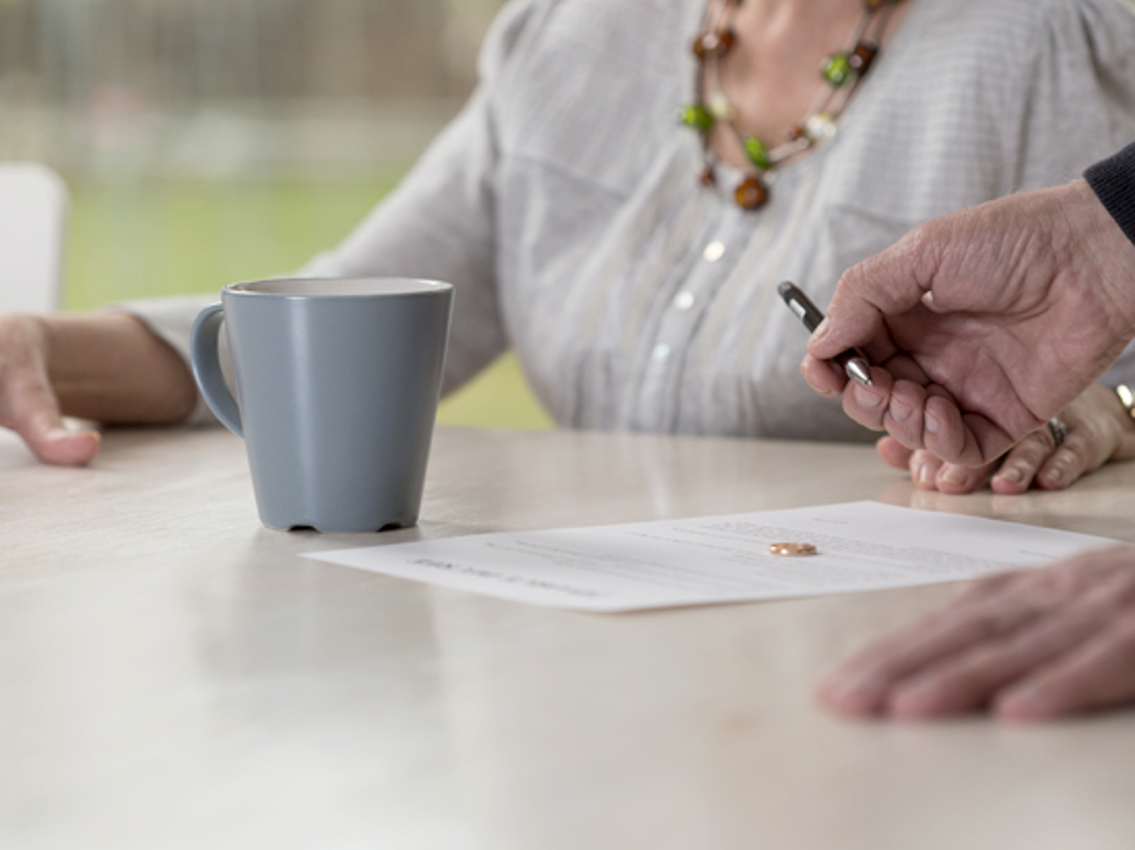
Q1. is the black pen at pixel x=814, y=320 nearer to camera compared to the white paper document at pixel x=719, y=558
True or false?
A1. false

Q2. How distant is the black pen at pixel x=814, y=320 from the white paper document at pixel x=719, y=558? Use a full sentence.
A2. The 3D distance between the white paper document at pixel x=719, y=558 and the black pen at pixel x=814, y=320 comes to 0.190 metres.

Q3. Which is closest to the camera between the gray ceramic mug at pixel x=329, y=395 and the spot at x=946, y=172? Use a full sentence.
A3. Of the gray ceramic mug at pixel x=329, y=395 and the spot at x=946, y=172, nearest the camera position is the gray ceramic mug at pixel x=329, y=395.

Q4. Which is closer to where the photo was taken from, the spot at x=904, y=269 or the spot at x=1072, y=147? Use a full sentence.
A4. For the spot at x=904, y=269 versus the spot at x=1072, y=147, closer to the camera is the spot at x=904, y=269.

